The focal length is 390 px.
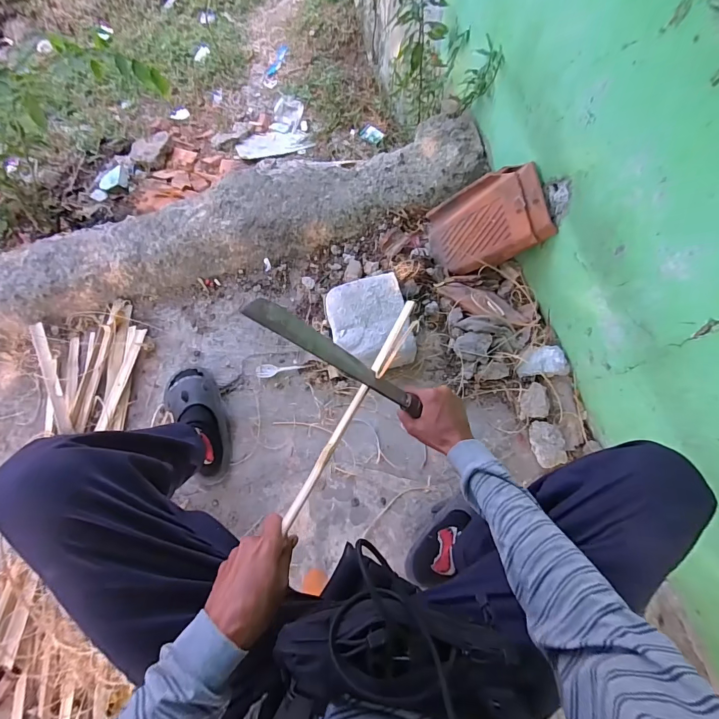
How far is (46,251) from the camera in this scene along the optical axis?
42.55 inches

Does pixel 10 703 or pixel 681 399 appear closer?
pixel 681 399

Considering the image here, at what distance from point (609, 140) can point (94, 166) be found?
2.164 m

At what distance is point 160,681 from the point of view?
338 millimetres

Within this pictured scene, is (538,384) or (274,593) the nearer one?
(274,593)

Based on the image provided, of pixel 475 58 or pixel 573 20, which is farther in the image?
pixel 475 58

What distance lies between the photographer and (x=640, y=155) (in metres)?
0.653

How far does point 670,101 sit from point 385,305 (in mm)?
618

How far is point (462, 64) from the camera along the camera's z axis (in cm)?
115.8

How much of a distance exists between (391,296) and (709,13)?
0.676m

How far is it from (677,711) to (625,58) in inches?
33.82

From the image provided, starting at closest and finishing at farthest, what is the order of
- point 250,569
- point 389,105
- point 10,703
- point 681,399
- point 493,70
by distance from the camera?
1. point 250,569
2. point 681,399
3. point 10,703
4. point 493,70
5. point 389,105

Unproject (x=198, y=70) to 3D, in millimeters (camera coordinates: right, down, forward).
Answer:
(-918, -1647, 2218)

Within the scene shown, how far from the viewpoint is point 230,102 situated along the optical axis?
2129 mm

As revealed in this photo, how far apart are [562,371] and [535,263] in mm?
288

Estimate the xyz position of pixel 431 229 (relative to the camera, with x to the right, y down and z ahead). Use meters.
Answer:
(0.217, -0.389, 1.161)

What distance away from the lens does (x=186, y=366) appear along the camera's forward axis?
102.8cm

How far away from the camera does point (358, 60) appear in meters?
2.287

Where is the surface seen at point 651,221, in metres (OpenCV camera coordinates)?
(0.497, -0.235, 0.661)

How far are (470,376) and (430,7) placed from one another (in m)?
1.097

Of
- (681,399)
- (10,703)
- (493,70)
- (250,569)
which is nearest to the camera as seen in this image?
(250,569)

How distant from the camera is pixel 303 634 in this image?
0.363 m

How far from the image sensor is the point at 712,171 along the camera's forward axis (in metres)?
0.553
